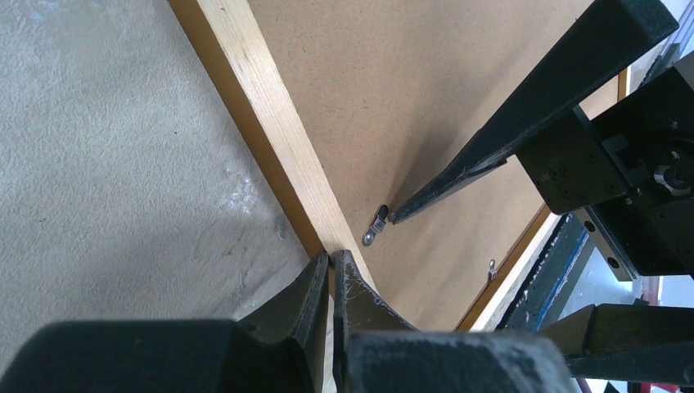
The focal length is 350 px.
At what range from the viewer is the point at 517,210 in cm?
28.2

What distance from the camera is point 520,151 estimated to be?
18.4cm

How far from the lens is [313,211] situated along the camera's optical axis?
0.446 ft

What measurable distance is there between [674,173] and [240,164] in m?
0.164

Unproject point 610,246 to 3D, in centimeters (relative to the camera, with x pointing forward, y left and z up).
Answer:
(16.5, -12.3, -2.2)

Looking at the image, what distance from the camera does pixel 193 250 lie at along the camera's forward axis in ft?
0.420

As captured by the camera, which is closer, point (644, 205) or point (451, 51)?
point (644, 205)

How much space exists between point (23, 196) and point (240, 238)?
6.5cm

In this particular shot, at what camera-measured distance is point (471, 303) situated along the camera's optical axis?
0.259m

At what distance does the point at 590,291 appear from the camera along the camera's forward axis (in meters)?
0.497

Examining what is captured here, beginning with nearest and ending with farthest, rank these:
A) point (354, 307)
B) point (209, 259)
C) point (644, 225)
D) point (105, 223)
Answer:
point (354, 307) → point (105, 223) → point (209, 259) → point (644, 225)

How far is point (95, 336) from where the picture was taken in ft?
0.105

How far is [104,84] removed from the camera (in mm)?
102

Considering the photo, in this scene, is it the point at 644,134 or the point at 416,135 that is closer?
the point at 644,134

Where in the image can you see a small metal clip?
(376, 230)

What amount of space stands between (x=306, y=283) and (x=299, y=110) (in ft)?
0.230

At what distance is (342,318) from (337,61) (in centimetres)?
10.8

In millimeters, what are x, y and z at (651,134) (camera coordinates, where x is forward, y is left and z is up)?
(134, -115, 25)
